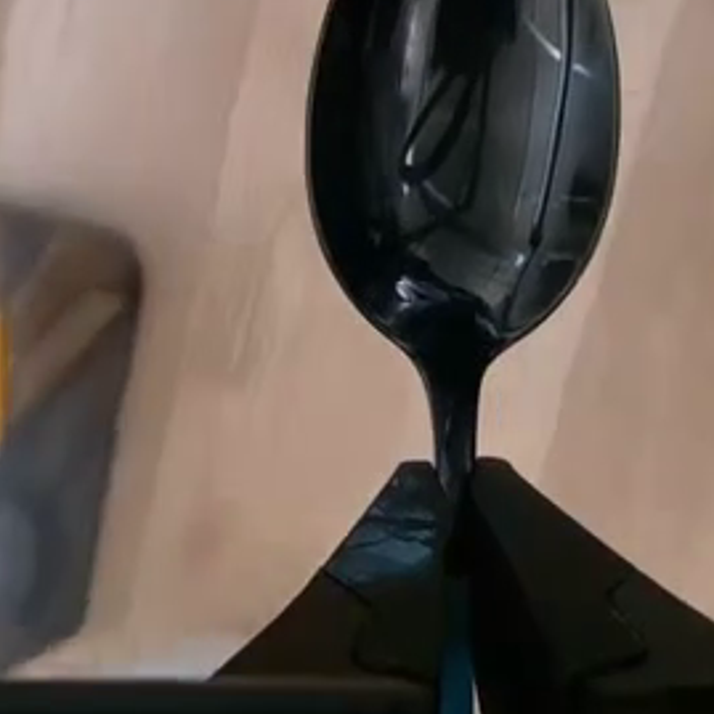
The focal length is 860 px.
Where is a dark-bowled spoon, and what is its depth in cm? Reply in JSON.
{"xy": [463, 126], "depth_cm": 10.9}
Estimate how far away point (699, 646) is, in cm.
6.2
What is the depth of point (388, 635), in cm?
6.4
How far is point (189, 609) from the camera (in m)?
0.316
